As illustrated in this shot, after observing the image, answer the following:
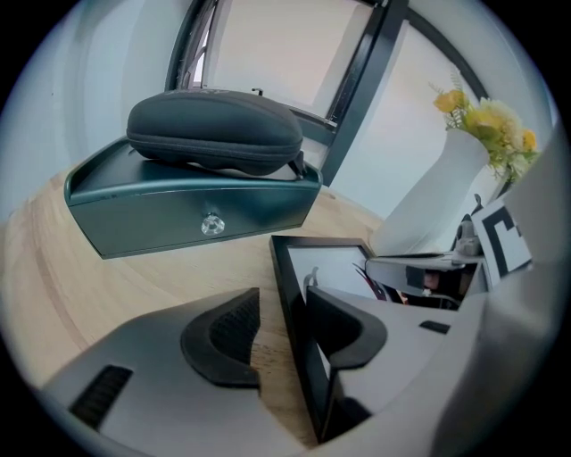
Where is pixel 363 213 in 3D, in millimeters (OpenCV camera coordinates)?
(207, -32, 322)

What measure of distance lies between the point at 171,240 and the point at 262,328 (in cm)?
10.7

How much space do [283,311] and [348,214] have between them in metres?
0.25

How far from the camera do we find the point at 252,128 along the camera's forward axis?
72mm

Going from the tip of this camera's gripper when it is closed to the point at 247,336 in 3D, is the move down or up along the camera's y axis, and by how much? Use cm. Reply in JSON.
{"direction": "down", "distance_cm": 3.3}

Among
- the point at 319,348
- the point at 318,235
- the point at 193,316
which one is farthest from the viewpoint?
the point at 318,235

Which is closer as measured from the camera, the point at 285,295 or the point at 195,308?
the point at 195,308

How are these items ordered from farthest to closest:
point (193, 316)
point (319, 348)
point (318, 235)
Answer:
point (318, 235) → point (319, 348) → point (193, 316)

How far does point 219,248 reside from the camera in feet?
0.41

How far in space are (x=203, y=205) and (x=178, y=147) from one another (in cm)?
4.6

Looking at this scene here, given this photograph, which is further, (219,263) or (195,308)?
(219,263)

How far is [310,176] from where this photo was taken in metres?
0.15

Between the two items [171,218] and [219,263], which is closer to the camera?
[171,218]

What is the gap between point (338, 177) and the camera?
0.64 meters

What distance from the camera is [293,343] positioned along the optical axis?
0.08 meters

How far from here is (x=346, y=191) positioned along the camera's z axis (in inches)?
26.79

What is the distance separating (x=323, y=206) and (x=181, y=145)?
0.25 metres

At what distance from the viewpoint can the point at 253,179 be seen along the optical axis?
106 mm

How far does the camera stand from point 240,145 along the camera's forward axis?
77 mm

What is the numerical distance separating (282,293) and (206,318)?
0.06 meters

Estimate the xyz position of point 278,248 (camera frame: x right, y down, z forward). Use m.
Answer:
(-0.006, 0.024, 0.139)

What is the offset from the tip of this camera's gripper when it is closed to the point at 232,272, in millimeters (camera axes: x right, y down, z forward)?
(-54, -12, 2)

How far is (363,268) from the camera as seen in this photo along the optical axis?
0.511 feet

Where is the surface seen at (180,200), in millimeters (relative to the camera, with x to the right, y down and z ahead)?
(-75, -18, 82)

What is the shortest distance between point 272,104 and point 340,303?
0.472ft

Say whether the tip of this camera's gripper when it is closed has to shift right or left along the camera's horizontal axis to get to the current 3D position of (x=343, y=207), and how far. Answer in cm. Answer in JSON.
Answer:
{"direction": "right", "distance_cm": 13.2}

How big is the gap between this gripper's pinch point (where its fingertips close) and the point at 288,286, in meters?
0.004
